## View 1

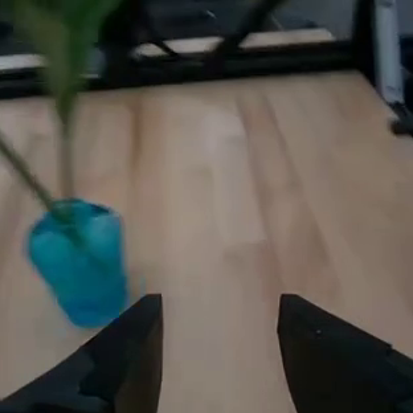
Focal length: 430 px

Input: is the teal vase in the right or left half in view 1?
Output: left
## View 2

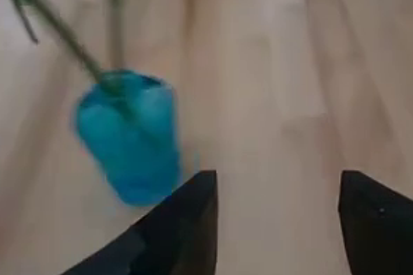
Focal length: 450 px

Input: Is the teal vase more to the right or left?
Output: left
